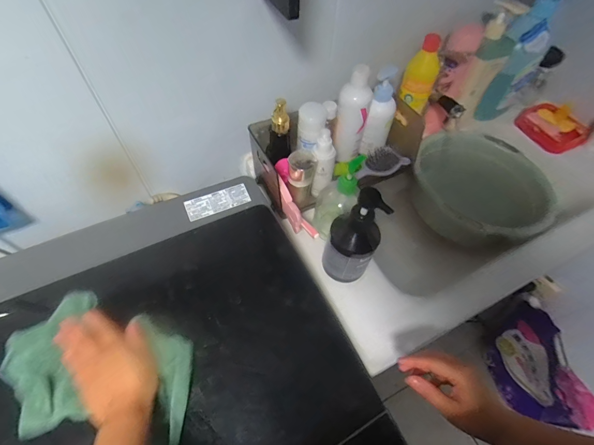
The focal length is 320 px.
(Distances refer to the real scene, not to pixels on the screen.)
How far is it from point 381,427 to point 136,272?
1.269 feet

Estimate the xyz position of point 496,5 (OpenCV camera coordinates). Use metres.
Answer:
(0.391, -0.425, 0.619)

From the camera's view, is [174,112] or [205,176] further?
[205,176]

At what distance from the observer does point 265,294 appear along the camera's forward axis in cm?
46.2

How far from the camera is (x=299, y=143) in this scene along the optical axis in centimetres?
58.7

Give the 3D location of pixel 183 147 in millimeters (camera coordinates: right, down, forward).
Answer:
(-224, -147, 623)

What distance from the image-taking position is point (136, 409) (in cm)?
33.4

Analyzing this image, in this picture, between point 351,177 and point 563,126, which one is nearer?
point 351,177

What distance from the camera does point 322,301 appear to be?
469mm

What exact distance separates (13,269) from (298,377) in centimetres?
45.5

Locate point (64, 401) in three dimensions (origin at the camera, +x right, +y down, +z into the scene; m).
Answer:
(-0.275, 0.213, 0.375)

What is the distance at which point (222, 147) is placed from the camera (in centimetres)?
65.2

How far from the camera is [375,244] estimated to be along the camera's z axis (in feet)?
1.60

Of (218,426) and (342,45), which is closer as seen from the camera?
(218,426)

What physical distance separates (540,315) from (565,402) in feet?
0.77

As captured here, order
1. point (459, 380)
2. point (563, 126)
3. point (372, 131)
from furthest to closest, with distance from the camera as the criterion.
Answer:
point (563, 126) > point (372, 131) > point (459, 380)

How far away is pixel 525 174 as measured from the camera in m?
0.73

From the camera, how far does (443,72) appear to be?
653mm

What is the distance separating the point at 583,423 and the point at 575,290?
346mm

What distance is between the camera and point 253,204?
55.6 centimetres

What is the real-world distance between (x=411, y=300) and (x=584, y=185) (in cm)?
58.0

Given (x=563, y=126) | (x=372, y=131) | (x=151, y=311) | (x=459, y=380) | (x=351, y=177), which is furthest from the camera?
(x=563, y=126)

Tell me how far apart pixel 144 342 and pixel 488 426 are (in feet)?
1.35
